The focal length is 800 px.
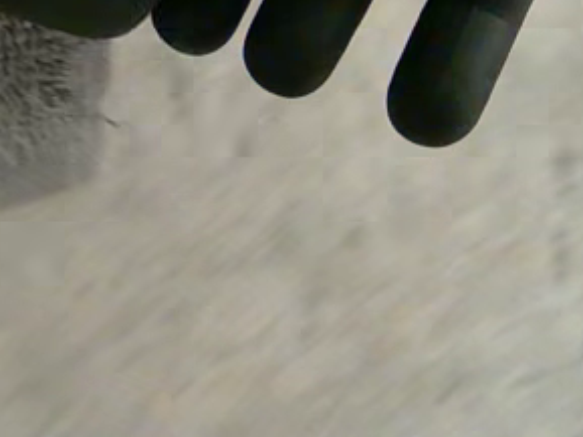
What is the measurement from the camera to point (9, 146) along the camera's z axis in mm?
514

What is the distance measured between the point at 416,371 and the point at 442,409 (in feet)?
0.126

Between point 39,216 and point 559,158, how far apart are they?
1.323 ft

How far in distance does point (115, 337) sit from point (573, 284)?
1.196 ft

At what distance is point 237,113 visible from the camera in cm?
56.6

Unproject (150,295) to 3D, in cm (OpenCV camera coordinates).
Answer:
(-9.9, 5.3, 55.8)

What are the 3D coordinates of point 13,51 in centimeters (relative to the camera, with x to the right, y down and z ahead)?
(-18.6, -11.1, 50.6)

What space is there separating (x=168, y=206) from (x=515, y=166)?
274mm

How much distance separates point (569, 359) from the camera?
68.1 centimetres

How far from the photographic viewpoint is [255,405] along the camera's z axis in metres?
0.593

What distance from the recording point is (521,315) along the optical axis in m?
0.661

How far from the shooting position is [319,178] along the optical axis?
59.0 centimetres

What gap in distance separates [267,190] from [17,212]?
177 millimetres

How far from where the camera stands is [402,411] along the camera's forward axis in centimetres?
63.6

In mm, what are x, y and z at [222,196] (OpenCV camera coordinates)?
(-49, -16, 568)

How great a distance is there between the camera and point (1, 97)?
0.508m

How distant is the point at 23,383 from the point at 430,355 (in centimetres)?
30.2

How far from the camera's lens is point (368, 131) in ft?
1.966
